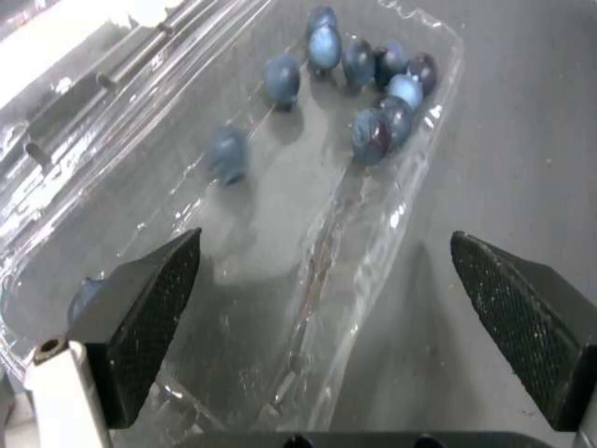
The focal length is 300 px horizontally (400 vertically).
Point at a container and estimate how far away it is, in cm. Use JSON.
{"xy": [301, 237], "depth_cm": 13.6}
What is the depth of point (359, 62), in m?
0.162
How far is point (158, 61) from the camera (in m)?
0.174
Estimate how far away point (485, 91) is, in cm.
19.0
